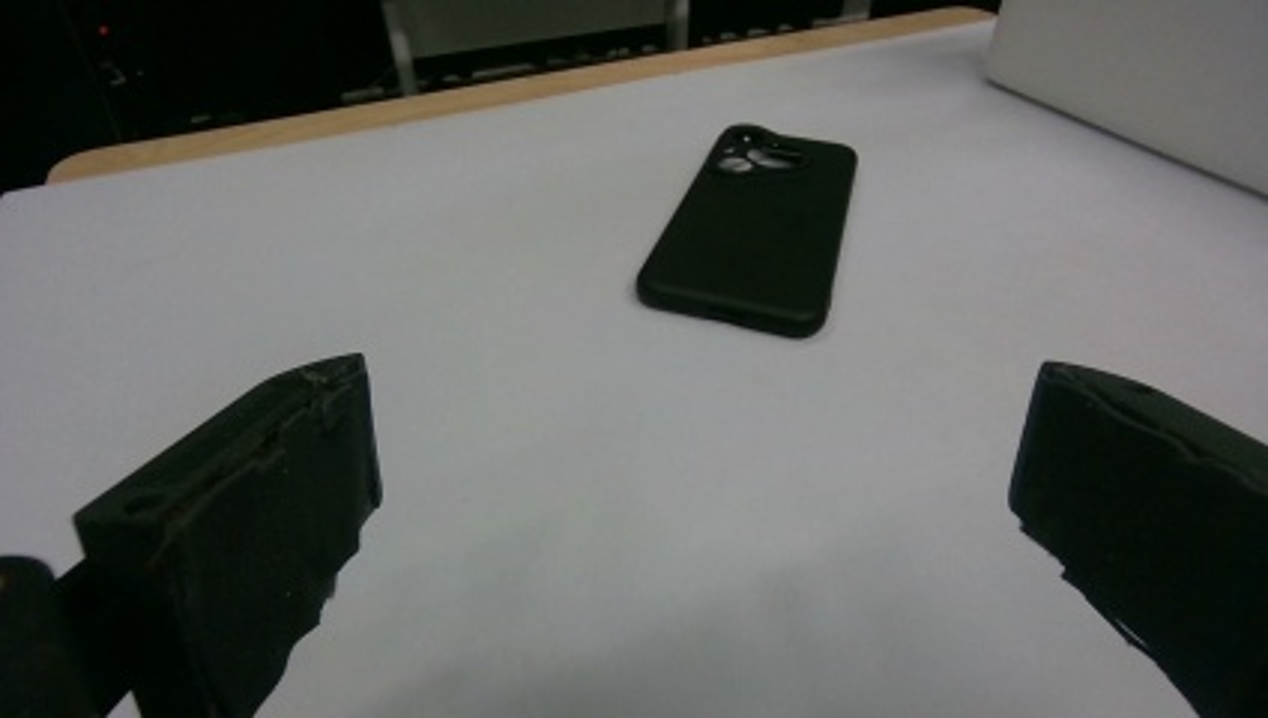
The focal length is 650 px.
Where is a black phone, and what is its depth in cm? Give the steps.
Position in the image: (749, 228)
Endpoints: (676, 211), (840, 246)
Span in pixels = sqrt((840 - 676)**2 + (246 - 211)**2) = 168 px
True span ~ 7.5 cm
Depth = focal length * true span / span in pixels = 650 * 7.5 / 168 = 29.0 cm
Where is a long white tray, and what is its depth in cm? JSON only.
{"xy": [1137, 73], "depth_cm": 36.1}
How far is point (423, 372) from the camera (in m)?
0.24
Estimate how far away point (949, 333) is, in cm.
25.5
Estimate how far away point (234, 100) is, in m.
1.67
